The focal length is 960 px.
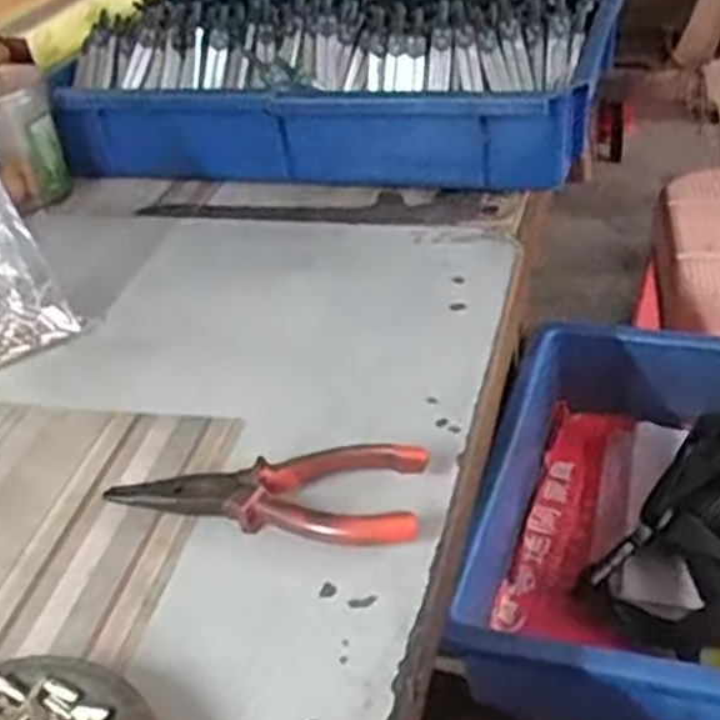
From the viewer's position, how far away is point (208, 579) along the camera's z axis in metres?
0.411

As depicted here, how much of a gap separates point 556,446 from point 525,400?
56 mm

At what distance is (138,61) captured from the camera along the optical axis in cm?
76.0

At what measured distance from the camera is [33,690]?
1.162ft

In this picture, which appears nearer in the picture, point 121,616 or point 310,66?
point 121,616

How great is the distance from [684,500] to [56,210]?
504 mm

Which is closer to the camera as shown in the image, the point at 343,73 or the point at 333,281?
the point at 333,281

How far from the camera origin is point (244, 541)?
42.3 centimetres

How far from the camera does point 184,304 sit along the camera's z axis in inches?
23.26

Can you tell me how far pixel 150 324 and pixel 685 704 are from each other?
36.0 cm

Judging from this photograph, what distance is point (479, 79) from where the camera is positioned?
0.677 m

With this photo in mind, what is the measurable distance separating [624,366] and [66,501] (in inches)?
16.16

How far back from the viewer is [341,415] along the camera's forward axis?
494 millimetres

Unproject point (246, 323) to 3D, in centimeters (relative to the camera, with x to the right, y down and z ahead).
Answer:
(-6.8, -2.2, 57.4)

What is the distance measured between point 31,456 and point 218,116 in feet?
1.061

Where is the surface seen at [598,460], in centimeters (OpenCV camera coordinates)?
(16.9, 7.1, 67.9)

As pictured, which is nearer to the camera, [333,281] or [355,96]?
[333,281]

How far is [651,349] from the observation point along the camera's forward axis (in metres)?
0.678

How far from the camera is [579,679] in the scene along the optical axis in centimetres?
46.8

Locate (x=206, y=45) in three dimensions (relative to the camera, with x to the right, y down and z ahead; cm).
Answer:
(-11.9, -24.4, 74.5)

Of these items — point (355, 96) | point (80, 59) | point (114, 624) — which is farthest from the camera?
point (80, 59)

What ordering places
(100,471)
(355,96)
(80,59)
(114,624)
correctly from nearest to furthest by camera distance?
(114,624)
(100,471)
(355,96)
(80,59)

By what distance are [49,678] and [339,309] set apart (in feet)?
0.933
